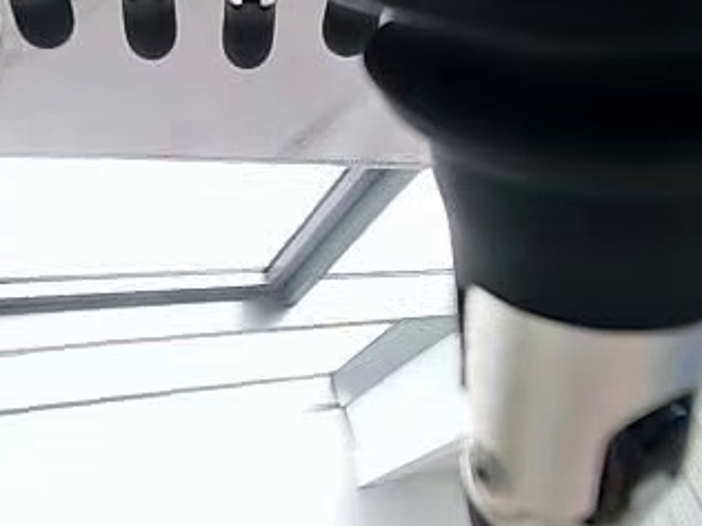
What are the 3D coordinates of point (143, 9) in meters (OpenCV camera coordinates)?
(-0.051, -0.063, 0.159)

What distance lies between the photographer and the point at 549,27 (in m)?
0.055

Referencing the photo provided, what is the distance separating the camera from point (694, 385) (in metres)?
0.070

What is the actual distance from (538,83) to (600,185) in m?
0.010

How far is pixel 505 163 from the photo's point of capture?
0.061m

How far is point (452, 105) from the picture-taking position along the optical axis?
0.198 feet

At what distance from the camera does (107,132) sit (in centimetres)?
103.6

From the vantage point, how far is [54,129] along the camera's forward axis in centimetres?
99.1

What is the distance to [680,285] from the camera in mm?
65

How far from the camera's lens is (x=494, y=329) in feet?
0.226

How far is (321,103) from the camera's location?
1.127 metres

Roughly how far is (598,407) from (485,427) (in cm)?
1.3

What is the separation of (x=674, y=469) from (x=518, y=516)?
0.054 feet

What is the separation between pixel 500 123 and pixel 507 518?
4.2cm

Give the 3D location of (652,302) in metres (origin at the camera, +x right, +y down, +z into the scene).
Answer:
(0.026, 0.003, 0.065)

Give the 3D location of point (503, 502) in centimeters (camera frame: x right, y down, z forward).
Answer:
(1.5, 2.4, 7.6)

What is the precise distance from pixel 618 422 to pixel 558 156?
0.025 meters
